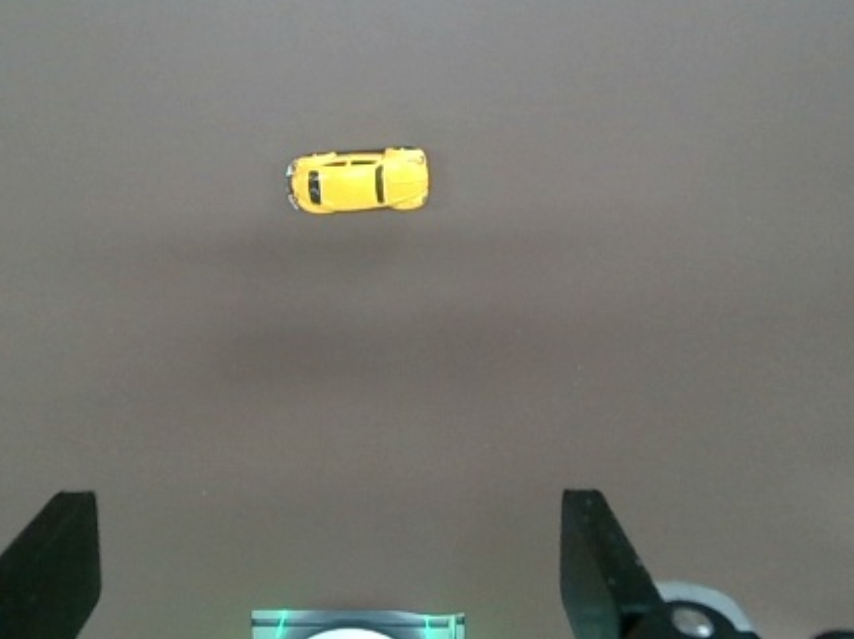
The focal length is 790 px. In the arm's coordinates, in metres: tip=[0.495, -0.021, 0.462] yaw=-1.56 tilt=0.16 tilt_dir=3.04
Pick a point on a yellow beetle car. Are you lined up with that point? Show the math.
Yellow beetle car: pixel (345, 181)
Where the gripper would land: (379, 138)
Error right in the picture ≈ -0.024 m
Error up in the picture ≈ -0.028 m
Picture right, in the arm's axes = (cos(yaw), sin(yaw)) = (cos(-1.56), sin(-1.56)) = (0.011, -1.000)
Picture up, in the arm's axes = (-sin(yaw), cos(yaw)) = (1.000, 0.011)
Move = error right × picture right + error up × picture up = -0.024 × (0.011, -1.000) + (-0.028) × (1.000, 0.011) = (-0.028, 0.024) m
Goal = tip + move = (0.495, -0.021) + (-0.028, 0.024) = (0.467, 0.003) m
Length of the move = √((-0.028)² + 0.024²) = 0.037 m
Lined up (within 0.02 m)? 0.037 ≥ 0.02, so no
